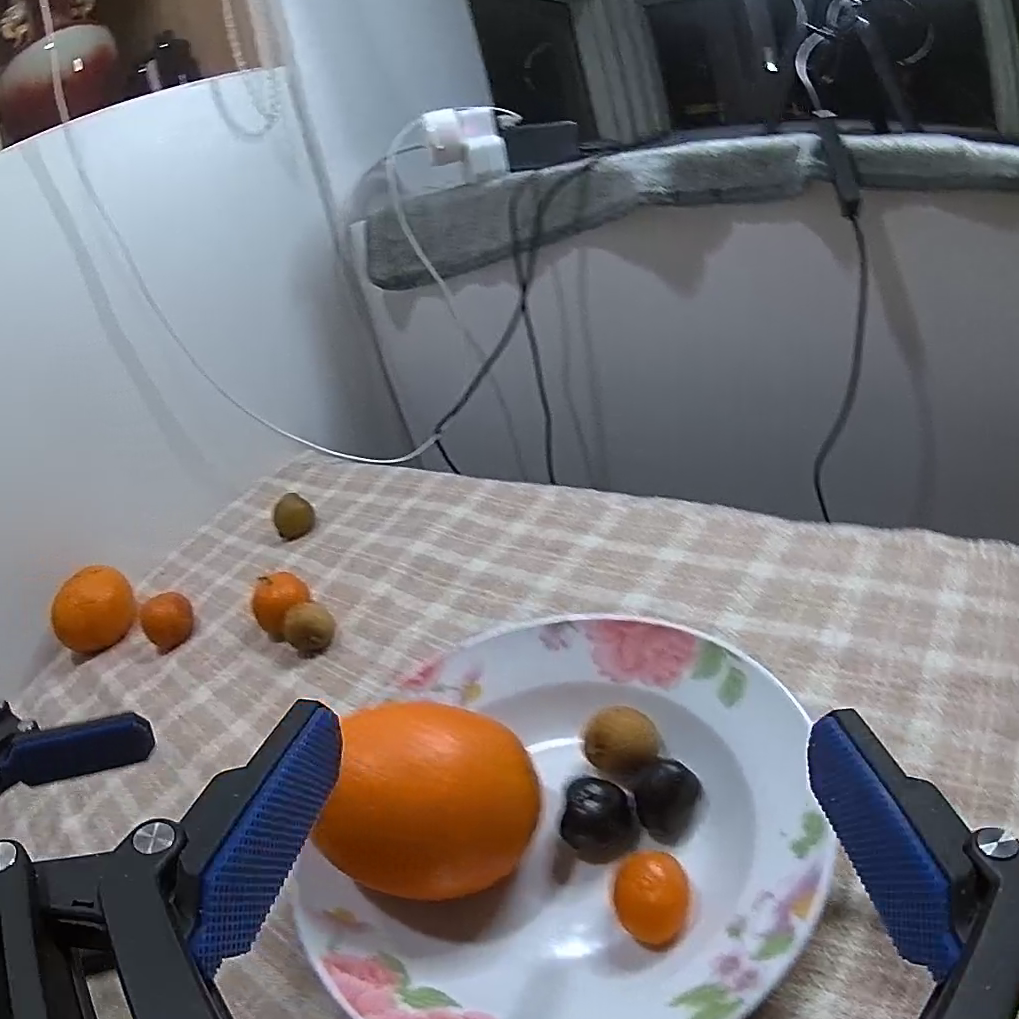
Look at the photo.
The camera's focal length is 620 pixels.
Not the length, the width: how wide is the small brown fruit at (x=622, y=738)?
2.7 centimetres.
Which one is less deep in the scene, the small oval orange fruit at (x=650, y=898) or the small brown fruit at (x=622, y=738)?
The small oval orange fruit.
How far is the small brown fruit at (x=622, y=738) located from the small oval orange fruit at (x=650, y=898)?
6.0 centimetres.
